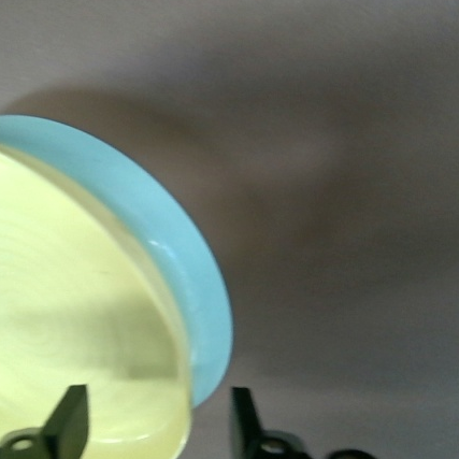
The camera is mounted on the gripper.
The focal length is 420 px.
To bring the fingertips to the green plate seen at (14, 276), the gripper must move 7 cm to the left, 5 cm up and 2 cm forward.
